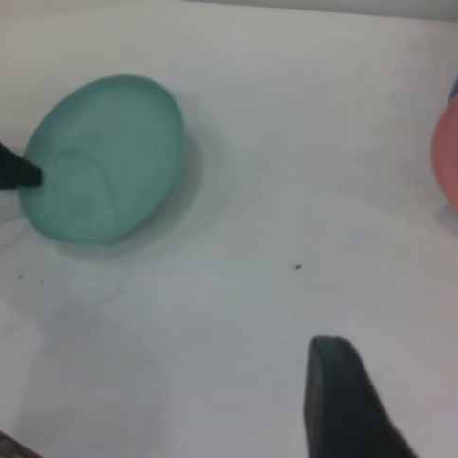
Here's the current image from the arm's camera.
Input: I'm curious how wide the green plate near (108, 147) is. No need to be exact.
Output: About 8 in, judging by the image.
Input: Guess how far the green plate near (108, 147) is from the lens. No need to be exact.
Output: Depth: 27 in.
